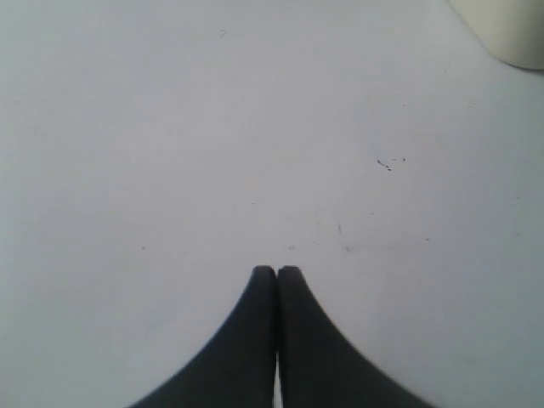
depth diff the point at [182, 73] - the point at [20, 240]:
132 millimetres
the cream bin at [510, 35] camera range:
358 millimetres
true distance the point at [292, 146] to the cream bin at [510, 35]:
214 millimetres
distance between the point at [369, 292] and the point at [142, 235]:
141 millimetres
